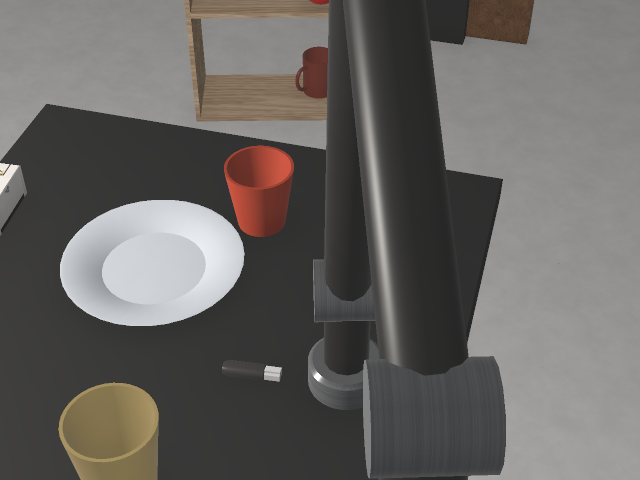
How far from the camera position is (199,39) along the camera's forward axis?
8.712 ft

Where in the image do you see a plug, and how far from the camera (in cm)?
(251, 370), 96.6 cm

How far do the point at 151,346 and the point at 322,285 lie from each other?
228 mm

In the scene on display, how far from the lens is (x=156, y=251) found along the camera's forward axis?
1097 millimetres

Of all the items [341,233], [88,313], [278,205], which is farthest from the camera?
[278,205]

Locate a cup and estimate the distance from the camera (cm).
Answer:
[263,202], 107.6 cm

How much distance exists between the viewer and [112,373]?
3.214 feet

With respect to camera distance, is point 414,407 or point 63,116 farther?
point 63,116

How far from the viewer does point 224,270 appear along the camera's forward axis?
1064 millimetres

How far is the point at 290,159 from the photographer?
3.597 ft

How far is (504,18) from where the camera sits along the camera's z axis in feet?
9.503

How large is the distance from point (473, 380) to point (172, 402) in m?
0.548

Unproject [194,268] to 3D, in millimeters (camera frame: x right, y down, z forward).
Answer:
(-130, 30, 1078)

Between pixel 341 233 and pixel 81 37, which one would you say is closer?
pixel 341 233

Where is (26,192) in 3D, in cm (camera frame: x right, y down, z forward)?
(-33.0, -5.3, 117.2)

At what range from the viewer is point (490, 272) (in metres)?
2.261

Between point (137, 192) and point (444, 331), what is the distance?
76.6 centimetres

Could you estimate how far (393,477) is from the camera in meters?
0.460

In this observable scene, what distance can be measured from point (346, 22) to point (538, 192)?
201.3cm
